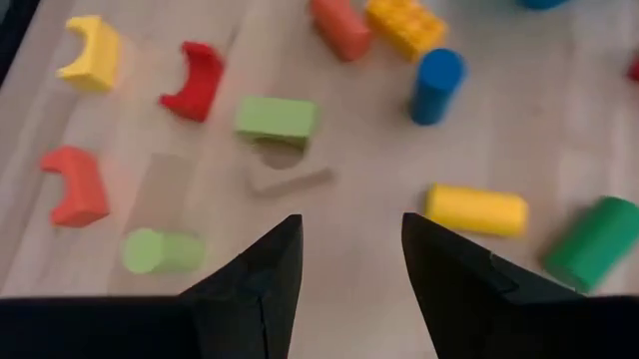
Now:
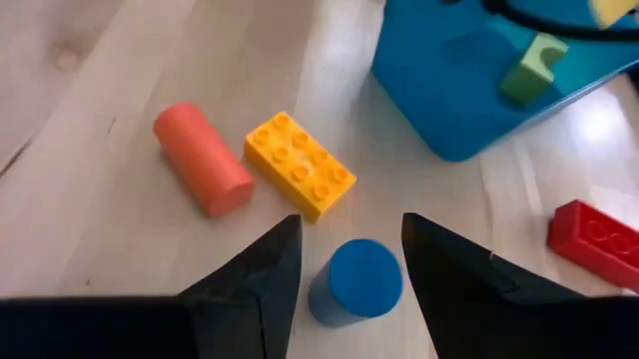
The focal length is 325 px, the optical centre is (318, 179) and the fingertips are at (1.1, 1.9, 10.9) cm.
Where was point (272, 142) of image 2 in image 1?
[383, 5]
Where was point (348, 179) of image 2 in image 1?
[439, 26]
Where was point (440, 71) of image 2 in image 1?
out of view
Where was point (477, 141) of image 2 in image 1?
out of view
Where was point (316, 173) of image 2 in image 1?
[415, 23]
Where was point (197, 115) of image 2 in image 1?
out of view
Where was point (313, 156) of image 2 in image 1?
[413, 11]
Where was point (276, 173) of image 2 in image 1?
[386, 27]
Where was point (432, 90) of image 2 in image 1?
out of view
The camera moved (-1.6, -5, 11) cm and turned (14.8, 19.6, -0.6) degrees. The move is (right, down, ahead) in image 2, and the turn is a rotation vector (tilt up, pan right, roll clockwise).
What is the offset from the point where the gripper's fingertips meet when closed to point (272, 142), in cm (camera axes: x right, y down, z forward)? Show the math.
Match in image 1: (383, 5)
Lens distortion: small
Corrected for the turn = (383, 5) rotated by (-14.8, -19.6, 0.6) degrees = (270, 103)
Disparity in y = 103 − 142 = -39 px
Pixels from centre = 103 − 179 = -76 px
Depth = (focal length × move down − pixels from centre × move ahead) ÷ disparity = (325 × (-5) − (-76) × 11) ÷ (-39) = (-1625 − (-836)) ÷ (-39) = -789 ÷ (-39) = 20.2 cm
Right of the camera = (x − centre x) × depth ÷ focal length = (272 − 318) × 20.2 ÷ 325 = -2.9 cm
Down from the camera = (y − centre y) × depth ÷ focal length = (142 − 179) × 20.2 ÷ 325 = -2.3 cm
Offset = (right, down, depth) − fingertips = (-2.9, -2.3, 20.2) − (1.1, 1.9, 10.9) = (-4.0, -4.2, 9.3) cm
Would the fingertips close on that exact spot? no
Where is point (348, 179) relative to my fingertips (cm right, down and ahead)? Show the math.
Match in image 1: (439, 26)
Lens distortion: small
Corrected for the turn = (439, 26) rotated by (-14.8, -19.6, 0.6) degrees = (319, 126)
Disparity in y = 126 − 179 = -53 px
Pixels from centre = 126 − 179 = -53 px
Depth = (focal length × move down − pixels from centre × move ahead) ÷ disparity = (325 × (-5) − (-53) × 11) ÷ (-53) = (-1625 − (-583)) ÷ (-53) = -1042 ÷ (-53) = 19.7 cm
Right of the camera = (x − centre x) × depth ÷ focal length = (348 − 318) × 19.7 ÷ 325 = 1.8 cm
Down from the camera = (y − centre y) × depth ÷ focal length = (179 − 179) × 19.7 ÷ 325 = 0.0 cm
Offset = (right, down, depth) − fingertips = (1.8, 0.0, 19.7) − (1.1, 1.9, 10.9) = (0.7, -1.9, 8.8) cm
Would the fingertips close on that exact spot? no
